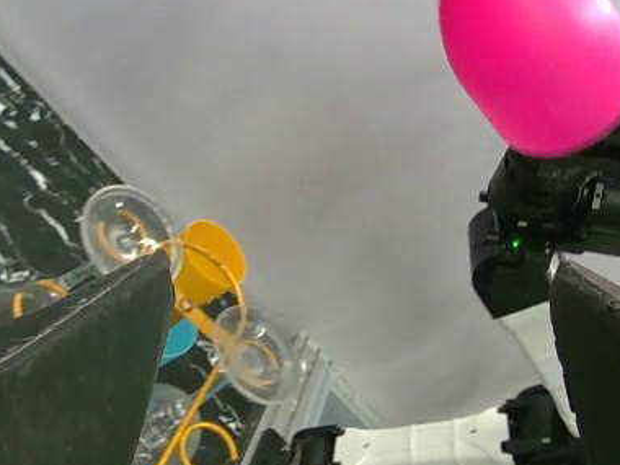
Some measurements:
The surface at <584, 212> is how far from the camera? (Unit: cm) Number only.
45.9
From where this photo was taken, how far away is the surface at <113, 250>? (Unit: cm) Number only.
38.5
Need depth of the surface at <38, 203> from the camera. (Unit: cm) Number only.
79.5
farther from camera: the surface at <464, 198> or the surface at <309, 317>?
surface at <309, 317>
